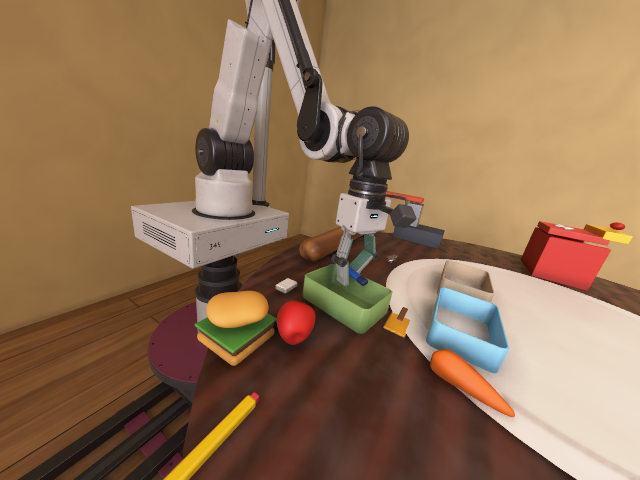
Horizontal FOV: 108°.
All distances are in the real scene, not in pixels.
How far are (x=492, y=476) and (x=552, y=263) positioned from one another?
0.681 metres

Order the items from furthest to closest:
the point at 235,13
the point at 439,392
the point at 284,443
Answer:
1. the point at 235,13
2. the point at 439,392
3. the point at 284,443

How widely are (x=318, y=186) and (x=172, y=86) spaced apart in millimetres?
1654

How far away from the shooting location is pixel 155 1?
47.83 inches

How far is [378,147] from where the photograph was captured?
0.331m

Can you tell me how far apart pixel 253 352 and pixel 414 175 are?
2.287 meters

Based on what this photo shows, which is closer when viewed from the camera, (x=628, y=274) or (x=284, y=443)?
(x=284, y=443)

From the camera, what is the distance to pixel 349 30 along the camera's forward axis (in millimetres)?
2231

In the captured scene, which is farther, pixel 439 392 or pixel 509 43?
pixel 509 43

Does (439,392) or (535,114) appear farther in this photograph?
(535,114)

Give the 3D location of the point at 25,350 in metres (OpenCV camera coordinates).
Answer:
(-1.288, 0.483, 1.022)

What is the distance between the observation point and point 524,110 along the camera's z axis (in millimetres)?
1739

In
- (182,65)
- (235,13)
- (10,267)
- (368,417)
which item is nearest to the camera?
(368,417)

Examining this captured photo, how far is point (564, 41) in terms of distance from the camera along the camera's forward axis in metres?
1.569

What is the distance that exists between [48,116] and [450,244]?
1772 millimetres

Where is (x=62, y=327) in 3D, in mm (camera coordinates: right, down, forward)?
(-1281, 435, 1162)

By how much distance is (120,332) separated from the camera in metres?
1.181

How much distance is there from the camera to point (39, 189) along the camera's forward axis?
1.058 metres

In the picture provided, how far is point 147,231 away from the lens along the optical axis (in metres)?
0.668

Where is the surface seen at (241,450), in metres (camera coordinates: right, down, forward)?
(-0.066, 0.176, 0.195)

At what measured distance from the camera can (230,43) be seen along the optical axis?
1.775ft

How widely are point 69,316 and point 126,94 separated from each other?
1.205m

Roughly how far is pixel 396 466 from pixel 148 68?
1841mm
